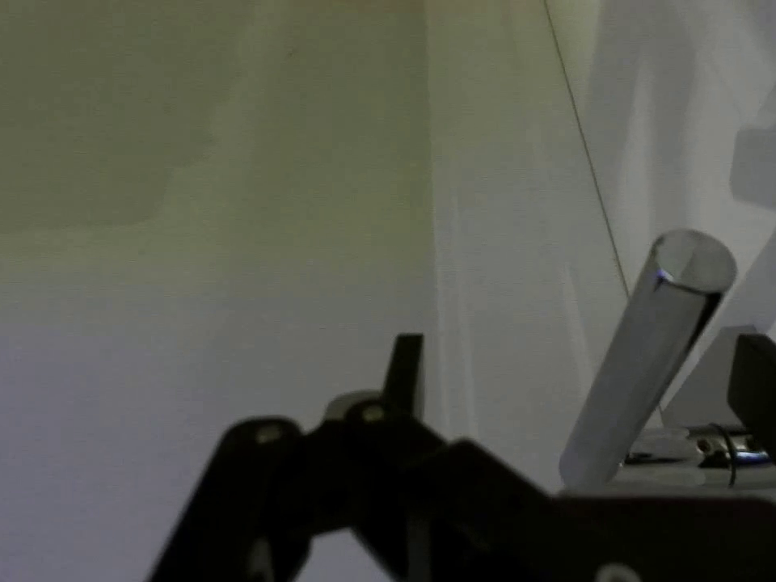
Question: distance camera the silver lever handle at 685,280
Roughly is fine.
Answer: Around 0.12 meters.

Question: Can you tell whether the silver lever handle at 685,280 is broader than 0.03 meters? Yes or no?
Answer: No.

